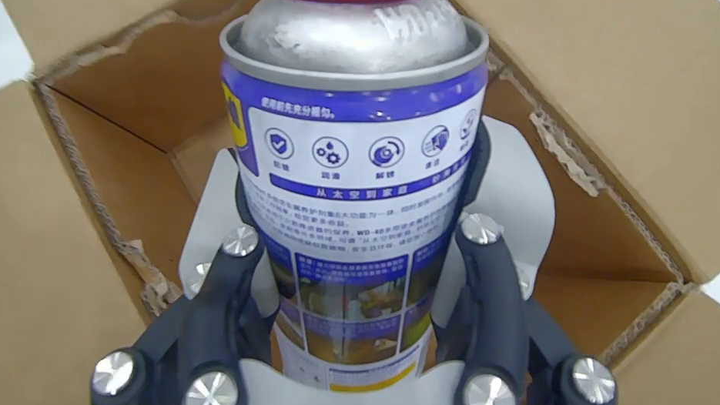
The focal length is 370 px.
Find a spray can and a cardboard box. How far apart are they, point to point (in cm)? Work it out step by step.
Spray can: pixel (356, 79), depth ≈ 6.8 cm
Cardboard box: pixel (41, 212), depth ≈ 17.9 cm
Difference across the image ≈ 16.4 cm
Depth difference = 17.9 - 6.8 = 11.1 cm
Total distance = sqrt(difference across the image^2 + depth difference^2) = sqrt(16.4^2 + 11.1^2) = 19.8 cm
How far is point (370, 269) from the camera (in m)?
0.09
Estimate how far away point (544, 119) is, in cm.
20.5
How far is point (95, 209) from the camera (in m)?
0.18
